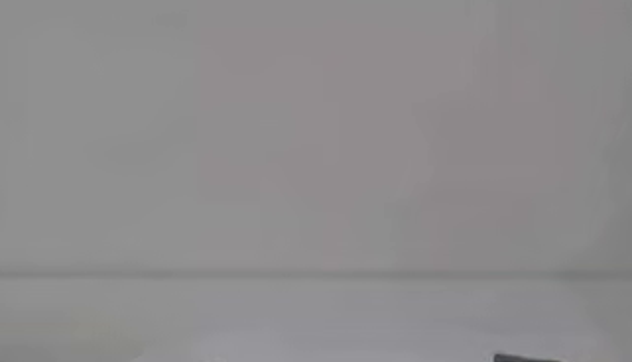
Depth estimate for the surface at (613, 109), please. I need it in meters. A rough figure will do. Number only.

0.55

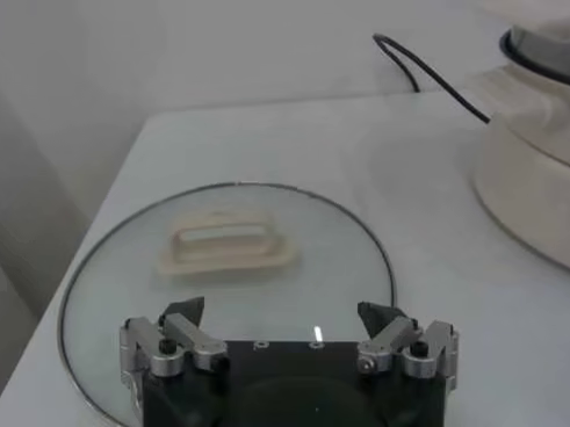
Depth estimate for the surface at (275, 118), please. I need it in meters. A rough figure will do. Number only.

0.57

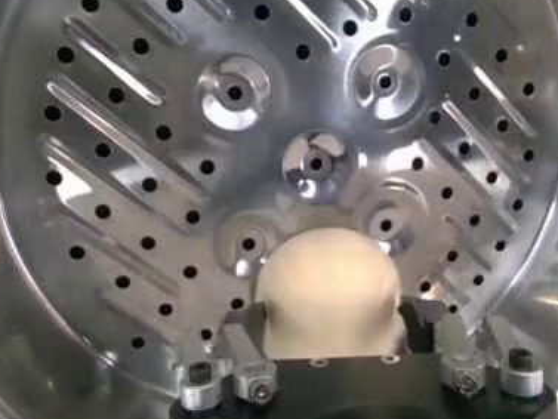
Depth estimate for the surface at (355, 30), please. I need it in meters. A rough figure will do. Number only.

0.22

